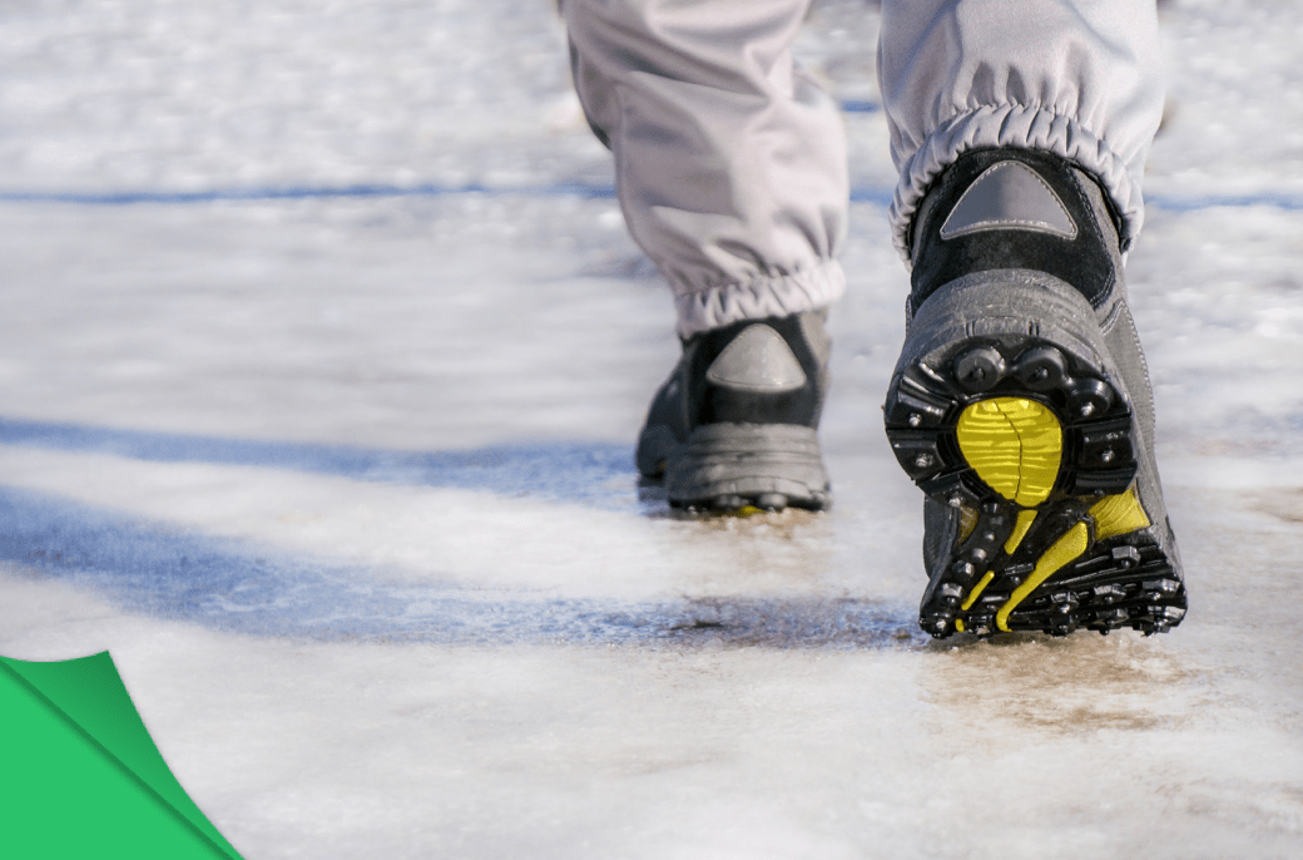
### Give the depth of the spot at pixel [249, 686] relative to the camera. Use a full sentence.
The camera sees the spot at pixel [249, 686] at a depth of 36.6 in.

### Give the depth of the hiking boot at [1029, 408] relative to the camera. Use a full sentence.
The camera sees the hiking boot at [1029, 408] at a depth of 32.7 in.

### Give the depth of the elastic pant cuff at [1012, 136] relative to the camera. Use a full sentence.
The camera sees the elastic pant cuff at [1012, 136] at a depth of 34.9 in.

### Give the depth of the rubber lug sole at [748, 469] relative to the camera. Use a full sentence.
The camera sees the rubber lug sole at [748, 469] at a depth of 46.9 in.

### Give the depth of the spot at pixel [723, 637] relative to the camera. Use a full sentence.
The camera sees the spot at pixel [723, 637] at a depth of 38.6 in.

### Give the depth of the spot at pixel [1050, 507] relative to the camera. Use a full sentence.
The camera sees the spot at pixel [1050, 507] at a depth of 33.8 in.

